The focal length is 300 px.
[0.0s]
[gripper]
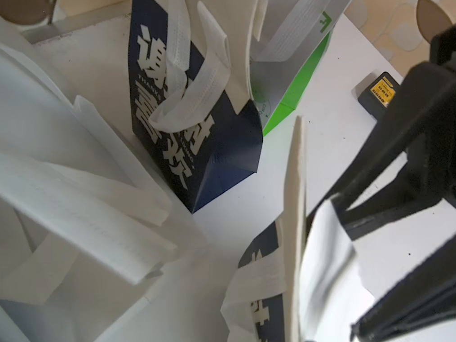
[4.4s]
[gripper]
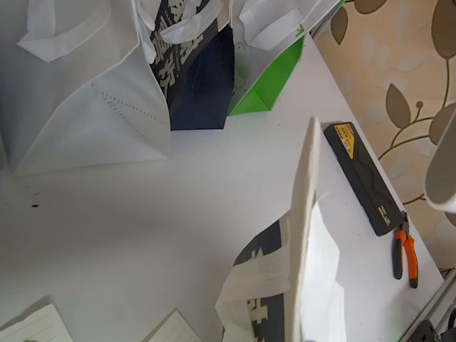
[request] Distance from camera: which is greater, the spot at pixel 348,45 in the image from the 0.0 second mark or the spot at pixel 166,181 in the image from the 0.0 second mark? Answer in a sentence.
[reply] The spot at pixel 348,45 in the image from the 0.0 second mark is more distant.
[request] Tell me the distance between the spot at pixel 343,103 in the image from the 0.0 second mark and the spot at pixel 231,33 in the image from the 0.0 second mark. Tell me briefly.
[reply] approx 15.1 inches
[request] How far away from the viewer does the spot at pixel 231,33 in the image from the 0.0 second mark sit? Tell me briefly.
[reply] Looks like 6.5 inches.
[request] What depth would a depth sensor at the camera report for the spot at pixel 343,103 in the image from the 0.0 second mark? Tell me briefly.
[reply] Roughly 19.4 inches.
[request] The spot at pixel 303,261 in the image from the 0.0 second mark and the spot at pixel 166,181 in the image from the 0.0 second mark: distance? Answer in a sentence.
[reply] That's roughly 11.2 inches.
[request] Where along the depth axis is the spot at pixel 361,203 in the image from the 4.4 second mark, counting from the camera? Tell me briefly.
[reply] Roughly 22.7 inches.
